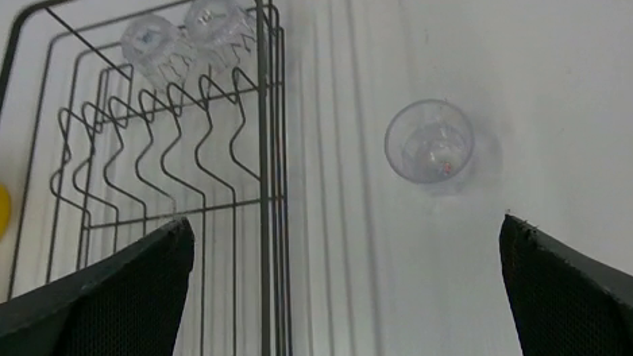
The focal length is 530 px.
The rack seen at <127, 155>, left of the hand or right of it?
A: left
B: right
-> A
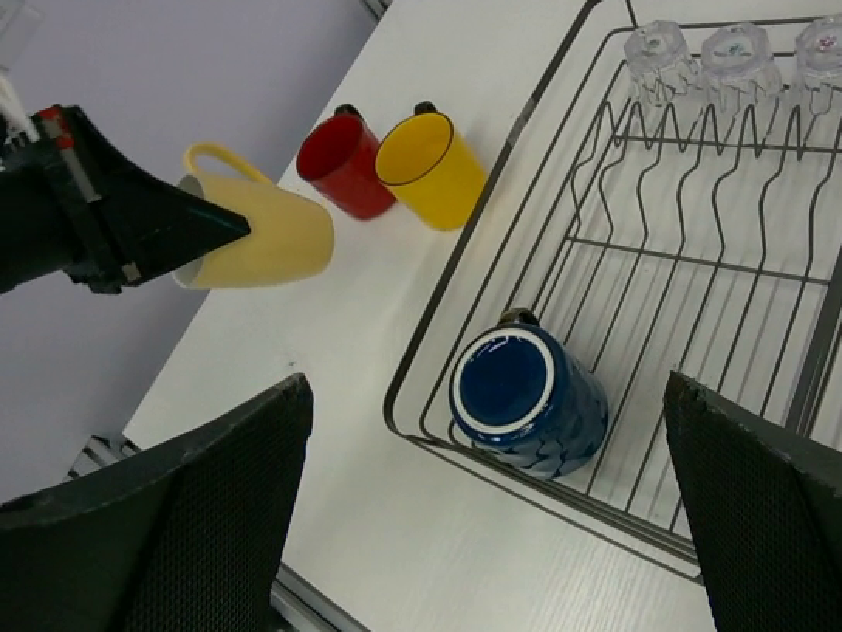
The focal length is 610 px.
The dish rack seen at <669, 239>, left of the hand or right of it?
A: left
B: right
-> B
